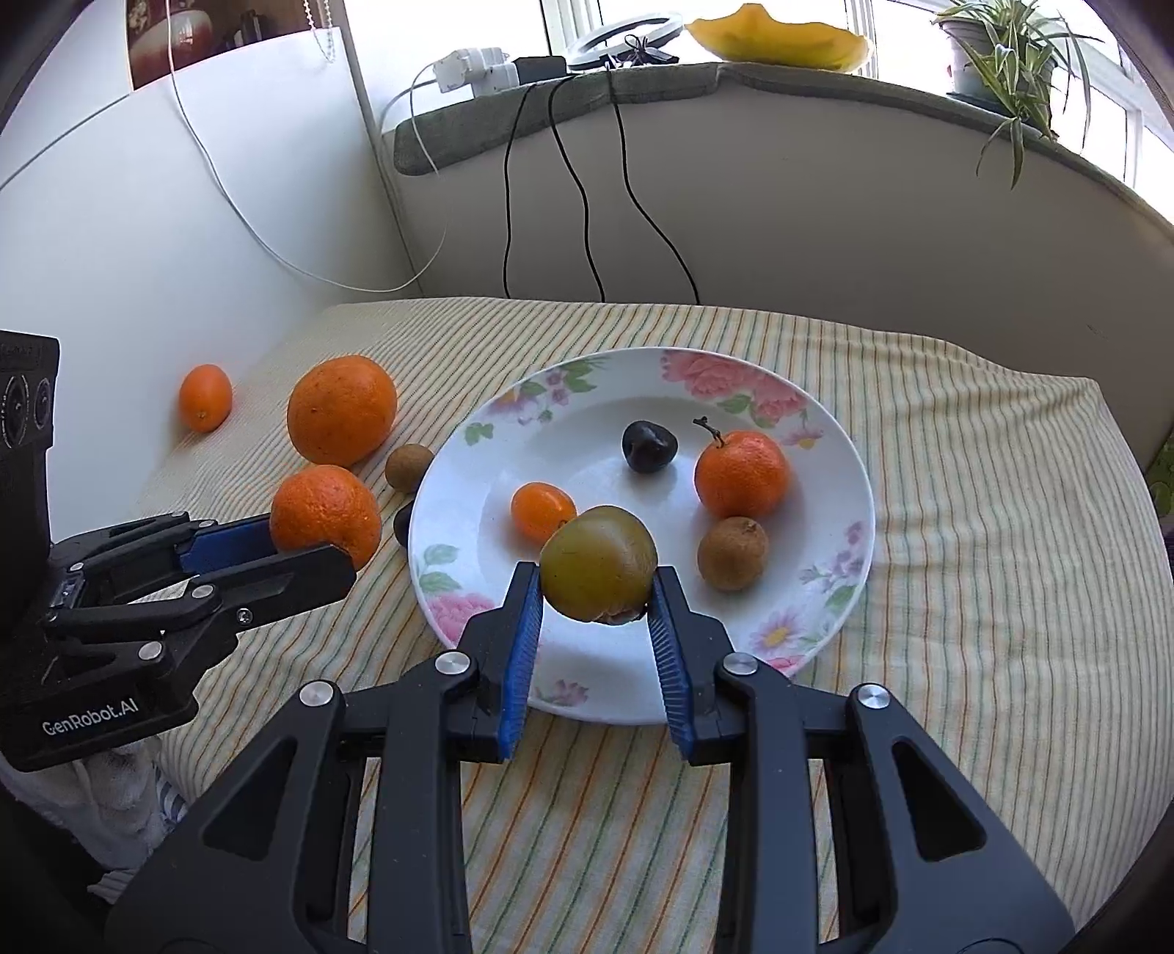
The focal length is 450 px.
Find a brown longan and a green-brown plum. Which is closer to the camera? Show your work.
Brown longan: at (734, 552), depth ≈ 14.3 cm
Green-brown plum: at (598, 563), depth ≈ 10.7 cm
Comparison: 10.7 < 14.3
Answer: green-brown plum
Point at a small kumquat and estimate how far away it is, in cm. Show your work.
Location: (542, 510)
Edge pixels: (514, 531), (561, 489)
Apparent size = √((561 - 514)² + (531 - 489)²) = 63 px
True size ≈ 2.6 cm
Depth = focal length × true size / apparent size = 450 × 2.6 / 63 = 18.6 cm
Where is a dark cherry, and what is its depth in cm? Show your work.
Location: (648, 448)
Edge pixels: (626, 426), (666, 466)
Apparent size = √((666 - 626)² + (466 - 426)²) = 57 px
True size ≈ 2.5 cm
Depth = focal length × true size / apparent size = 450 × 2.5 / 57 = 19.7 cm
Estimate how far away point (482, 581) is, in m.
0.159
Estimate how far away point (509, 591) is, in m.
0.103
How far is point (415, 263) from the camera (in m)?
0.579
